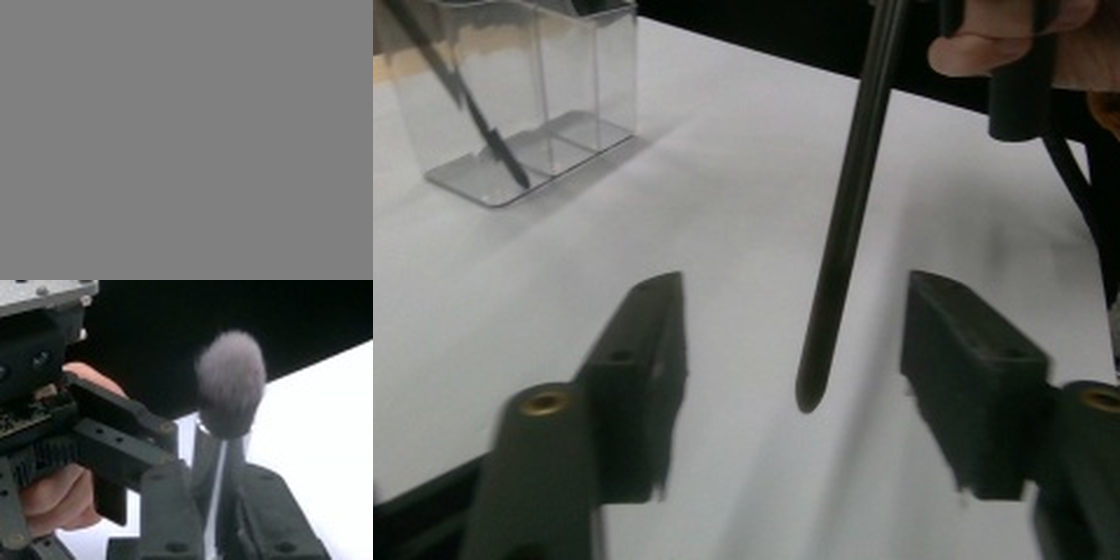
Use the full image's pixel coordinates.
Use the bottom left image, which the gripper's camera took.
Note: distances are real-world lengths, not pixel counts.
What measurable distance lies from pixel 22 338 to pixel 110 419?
0.051m

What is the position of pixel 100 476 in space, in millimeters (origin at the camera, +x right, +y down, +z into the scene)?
(-37, 24, 239)

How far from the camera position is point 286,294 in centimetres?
87.2

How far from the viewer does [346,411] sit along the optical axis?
44.9cm

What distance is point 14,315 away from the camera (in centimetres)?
23.1

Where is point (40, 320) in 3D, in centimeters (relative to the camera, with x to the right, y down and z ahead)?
(-6.1, -4.1, 23.3)

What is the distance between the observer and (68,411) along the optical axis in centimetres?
24.3

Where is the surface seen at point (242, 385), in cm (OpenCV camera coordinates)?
(0.8, -0.5, 8.0)

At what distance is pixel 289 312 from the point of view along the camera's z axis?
88.2 cm

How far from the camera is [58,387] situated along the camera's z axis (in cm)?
25.1

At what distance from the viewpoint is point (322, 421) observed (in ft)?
1.464

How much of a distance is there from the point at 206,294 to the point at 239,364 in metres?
0.779

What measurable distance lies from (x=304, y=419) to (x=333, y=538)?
155 millimetres

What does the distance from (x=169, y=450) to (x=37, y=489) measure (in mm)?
64

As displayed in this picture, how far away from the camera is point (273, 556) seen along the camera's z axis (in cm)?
7.5

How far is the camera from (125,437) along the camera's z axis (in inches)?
9.33
